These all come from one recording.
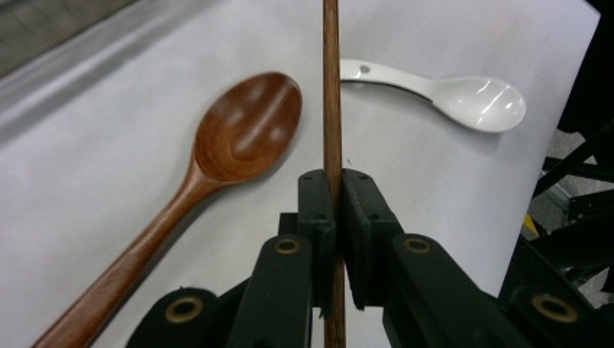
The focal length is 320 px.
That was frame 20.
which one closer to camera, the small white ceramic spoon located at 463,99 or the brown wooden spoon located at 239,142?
The brown wooden spoon
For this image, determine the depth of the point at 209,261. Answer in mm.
About 141 mm
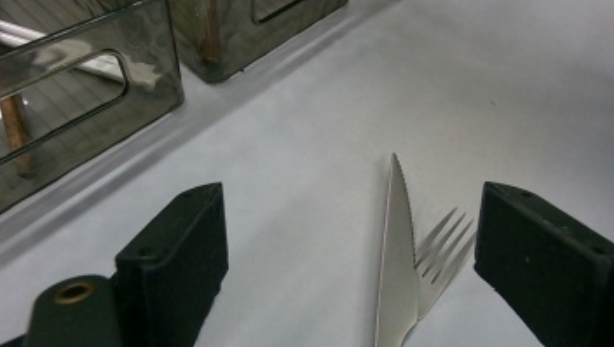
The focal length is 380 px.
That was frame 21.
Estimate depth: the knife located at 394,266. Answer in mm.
About 195 mm
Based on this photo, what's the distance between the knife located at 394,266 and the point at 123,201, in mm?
About 146 mm
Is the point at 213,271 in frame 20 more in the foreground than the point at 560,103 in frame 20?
Yes
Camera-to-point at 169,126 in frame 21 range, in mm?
About 228 mm
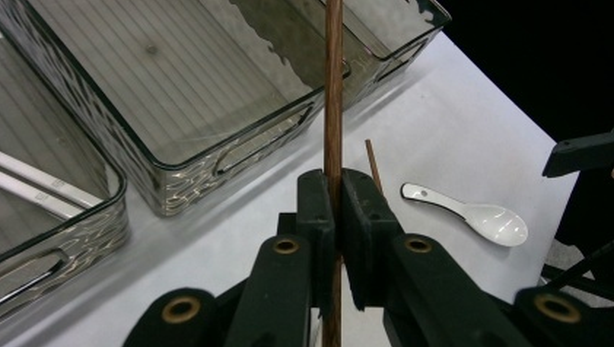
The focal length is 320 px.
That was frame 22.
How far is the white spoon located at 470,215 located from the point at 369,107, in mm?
About 147 mm
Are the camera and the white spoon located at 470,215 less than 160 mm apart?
No
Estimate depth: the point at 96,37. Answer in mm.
About 244 mm
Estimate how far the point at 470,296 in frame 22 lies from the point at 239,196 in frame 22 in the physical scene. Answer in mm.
About 199 mm
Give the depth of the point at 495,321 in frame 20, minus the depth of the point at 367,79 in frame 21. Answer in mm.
-225 mm
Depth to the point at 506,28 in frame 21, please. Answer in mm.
About 329 mm
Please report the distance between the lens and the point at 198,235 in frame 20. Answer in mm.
About 143 mm
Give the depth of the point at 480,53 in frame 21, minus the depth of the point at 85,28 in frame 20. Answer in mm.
156 mm
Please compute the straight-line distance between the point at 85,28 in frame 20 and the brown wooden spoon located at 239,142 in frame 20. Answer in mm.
About 93 mm
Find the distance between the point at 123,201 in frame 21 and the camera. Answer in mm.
About 200 mm
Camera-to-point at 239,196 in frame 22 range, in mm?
About 235 mm
